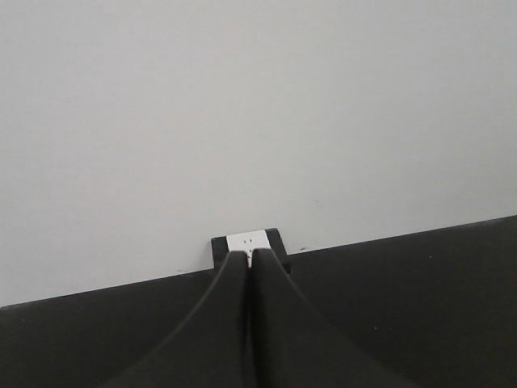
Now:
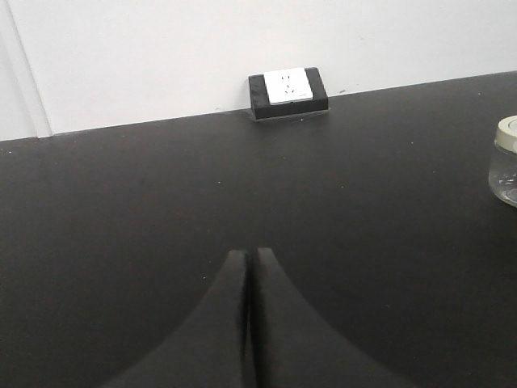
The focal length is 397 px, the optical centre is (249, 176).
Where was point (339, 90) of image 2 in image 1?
[300, 248]
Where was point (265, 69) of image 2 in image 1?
[227, 232]
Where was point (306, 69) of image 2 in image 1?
[267, 231]
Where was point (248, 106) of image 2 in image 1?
[211, 266]
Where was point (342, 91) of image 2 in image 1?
[303, 249]
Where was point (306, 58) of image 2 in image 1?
[266, 220]
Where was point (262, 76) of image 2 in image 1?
[224, 238]
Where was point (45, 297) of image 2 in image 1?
out of view
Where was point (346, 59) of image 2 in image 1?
[304, 219]
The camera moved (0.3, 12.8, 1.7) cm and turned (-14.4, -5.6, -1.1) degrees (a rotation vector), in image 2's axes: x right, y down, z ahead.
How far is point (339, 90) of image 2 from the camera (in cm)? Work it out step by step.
In image 1: (300, 248)
Lens distortion: small
With the camera's turn undone = (300, 248) rotated by (14.4, 5.6, 1.1) degrees = (339, 149)
Shift in y = 149 − 90 = 59 px
Pixels from centre = 149 − 176 = -27 px
Depth = (focal length × move down − pixels from centre × move ahead) ÷ shift = (397 × 12.8 − (-27) × 1.7) ÷ 59 = (5081.6 − (-45.9)) ÷ 59 = 5127.5 ÷ 59 = 86.9 cm
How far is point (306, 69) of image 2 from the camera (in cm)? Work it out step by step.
In image 1: (267, 231)
Lens distortion: small
With the camera's turn undone = (267, 231) rotated by (14.4, 5.6, 1.1) degrees = (306, 131)
Shift in y = 131 − 69 = 62 px
Pixels from centre = 131 − 176 = -45 px
Depth = (focal length × move down − pixels from centre × move ahead) ÷ shift = (397 × 12.8 − (-45) × 1.7) ÷ 62 = (5081.6 − (-76.5)) ÷ 62 = 5158.1 ÷ 62 = 83.2 cm
